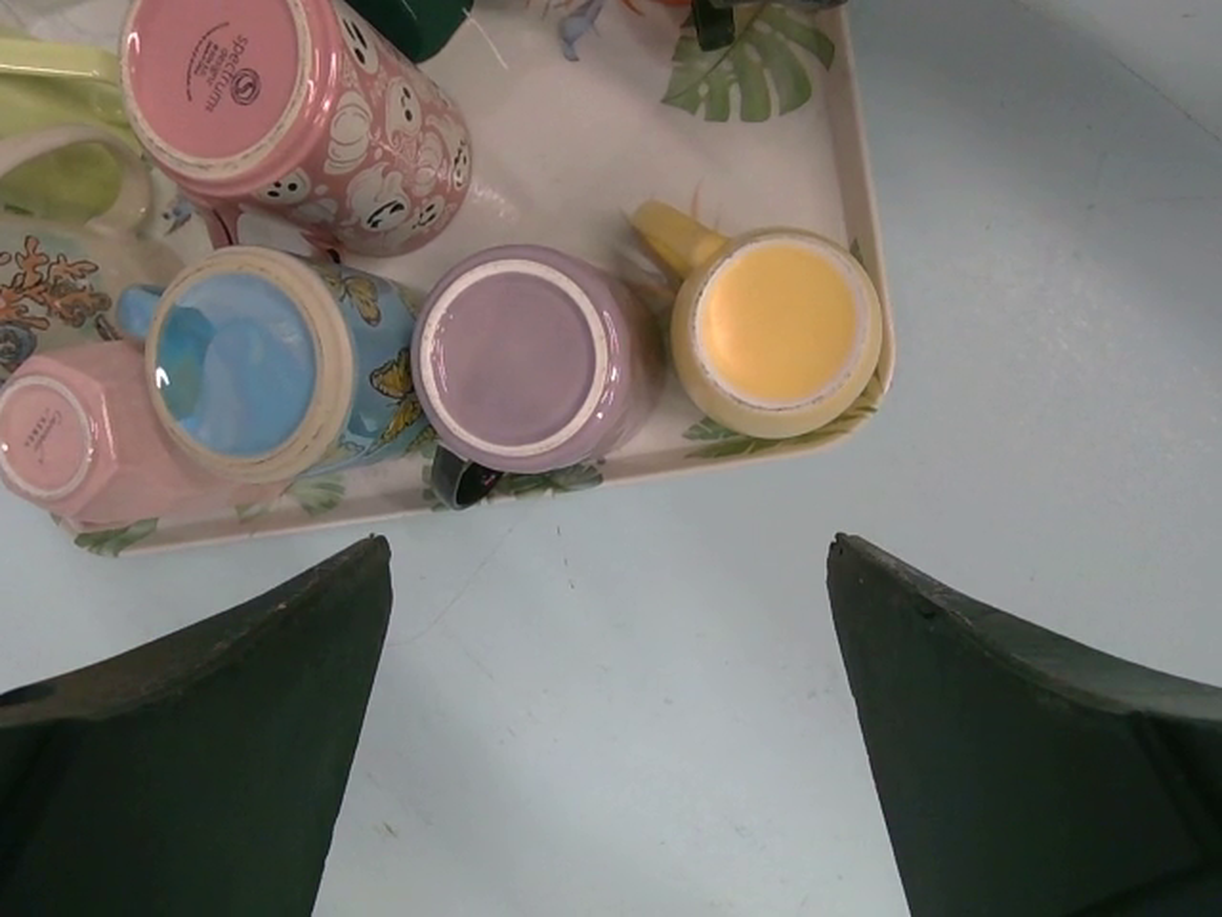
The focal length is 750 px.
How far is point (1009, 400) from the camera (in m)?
0.32
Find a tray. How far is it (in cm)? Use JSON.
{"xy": [608, 115], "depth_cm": 33.9}
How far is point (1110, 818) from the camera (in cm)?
6.5
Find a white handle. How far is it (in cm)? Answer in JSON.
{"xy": [41, 138], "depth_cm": 32.1}
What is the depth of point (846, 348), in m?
0.23
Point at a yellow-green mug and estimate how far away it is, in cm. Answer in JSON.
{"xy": [778, 314], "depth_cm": 23.5}
